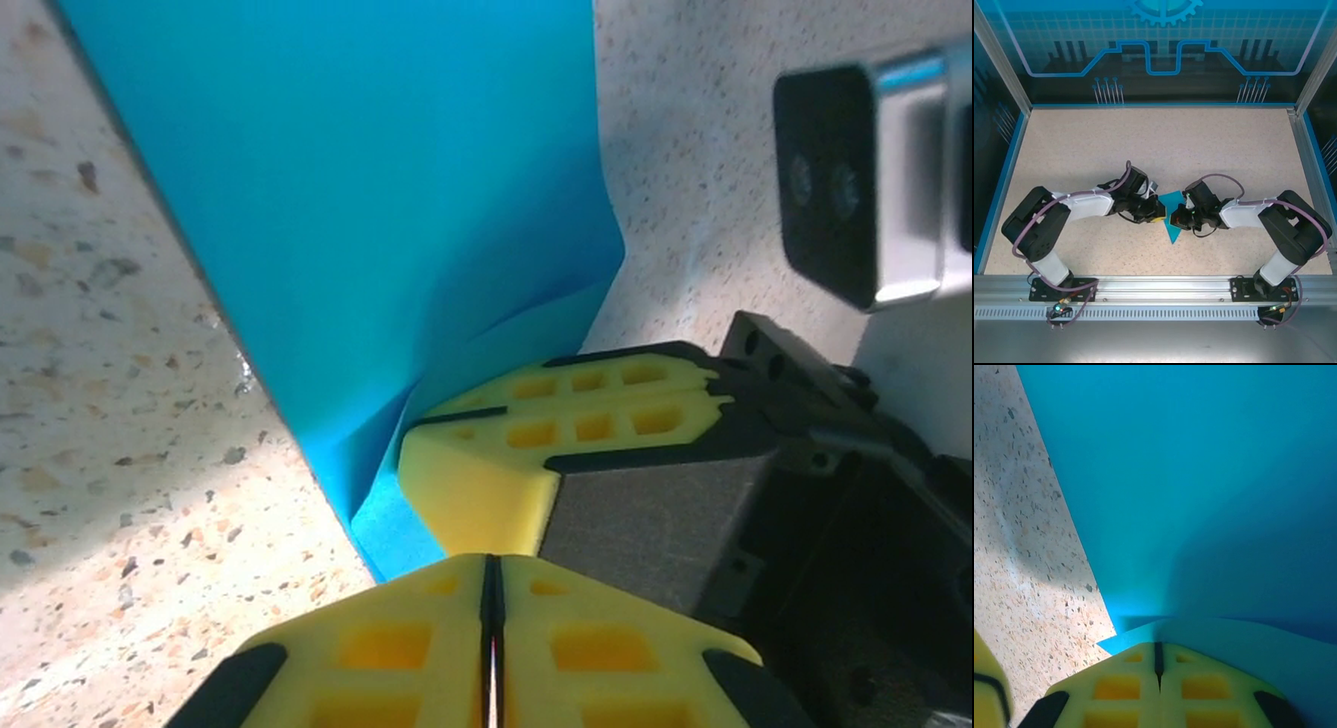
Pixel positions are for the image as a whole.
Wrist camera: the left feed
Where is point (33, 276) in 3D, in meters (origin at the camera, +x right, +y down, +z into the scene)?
(-0.054, -0.010, 0.070)

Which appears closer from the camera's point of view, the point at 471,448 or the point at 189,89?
the point at 189,89

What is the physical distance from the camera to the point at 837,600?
0.337 feet

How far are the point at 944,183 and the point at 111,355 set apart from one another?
121 mm

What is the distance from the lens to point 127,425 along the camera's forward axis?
0.085 m

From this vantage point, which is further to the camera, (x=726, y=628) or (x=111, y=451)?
(x=726, y=628)

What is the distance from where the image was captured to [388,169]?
0.100 meters

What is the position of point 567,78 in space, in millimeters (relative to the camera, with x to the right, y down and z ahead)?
(17, -60, 124)

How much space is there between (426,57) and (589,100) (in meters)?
0.048

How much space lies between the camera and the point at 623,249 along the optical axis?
16.4 cm

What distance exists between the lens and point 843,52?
23.3cm

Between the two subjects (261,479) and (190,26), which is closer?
(190,26)

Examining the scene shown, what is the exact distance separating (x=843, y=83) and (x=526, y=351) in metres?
0.081

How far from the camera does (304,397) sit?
0.344 ft

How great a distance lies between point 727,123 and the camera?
0.185 metres

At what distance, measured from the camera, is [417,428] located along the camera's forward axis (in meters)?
0.123

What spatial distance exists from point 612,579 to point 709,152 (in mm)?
137

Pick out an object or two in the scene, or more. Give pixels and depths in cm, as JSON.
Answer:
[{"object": "desk", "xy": [106, 380], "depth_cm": 8.0}]
